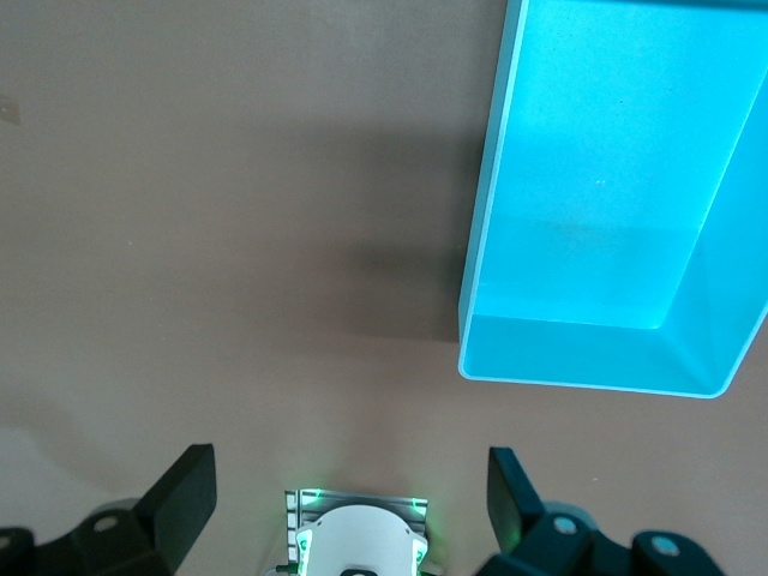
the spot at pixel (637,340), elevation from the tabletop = 28 mm
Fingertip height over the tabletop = 318 mm
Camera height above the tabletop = 437 mm
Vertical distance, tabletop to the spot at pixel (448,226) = 0 mm
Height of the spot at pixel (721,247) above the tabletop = 38 mm
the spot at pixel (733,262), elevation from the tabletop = 58 mm
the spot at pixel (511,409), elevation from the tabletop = 0 mm
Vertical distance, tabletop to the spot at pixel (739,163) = 16 mm
